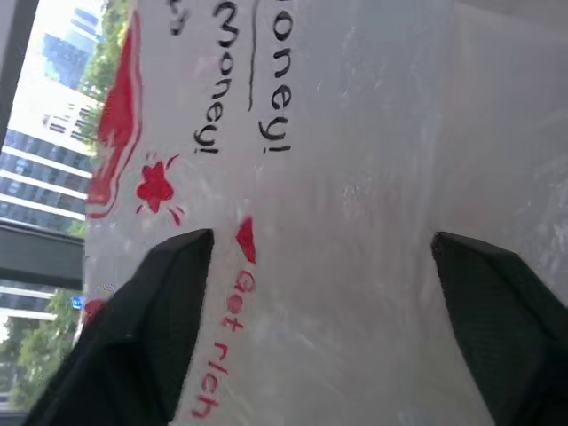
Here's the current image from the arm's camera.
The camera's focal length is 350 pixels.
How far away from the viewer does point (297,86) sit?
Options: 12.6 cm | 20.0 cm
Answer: 12.6 cm
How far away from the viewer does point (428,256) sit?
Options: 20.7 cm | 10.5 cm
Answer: 10.5 cm
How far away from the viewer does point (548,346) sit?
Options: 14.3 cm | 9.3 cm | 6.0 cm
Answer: 6.0 cm
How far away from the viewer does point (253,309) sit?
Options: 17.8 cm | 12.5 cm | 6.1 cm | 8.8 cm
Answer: 12.5 cm
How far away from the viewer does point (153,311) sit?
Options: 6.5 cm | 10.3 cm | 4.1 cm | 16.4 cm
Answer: 6.5 cm
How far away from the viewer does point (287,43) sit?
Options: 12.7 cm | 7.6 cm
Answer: 12.7 cm
